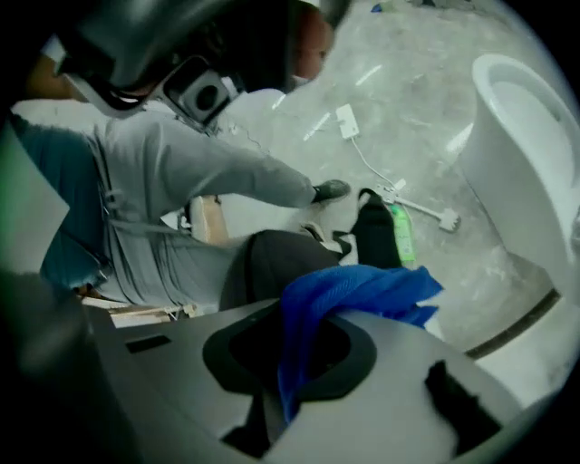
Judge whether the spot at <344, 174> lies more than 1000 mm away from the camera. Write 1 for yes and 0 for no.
0
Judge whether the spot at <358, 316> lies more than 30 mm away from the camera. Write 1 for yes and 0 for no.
1
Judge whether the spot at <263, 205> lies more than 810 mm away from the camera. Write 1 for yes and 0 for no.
1
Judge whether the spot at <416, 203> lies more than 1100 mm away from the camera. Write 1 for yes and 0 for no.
0
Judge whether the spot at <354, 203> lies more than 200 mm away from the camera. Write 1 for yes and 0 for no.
1
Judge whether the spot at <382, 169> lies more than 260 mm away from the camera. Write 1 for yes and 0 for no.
1
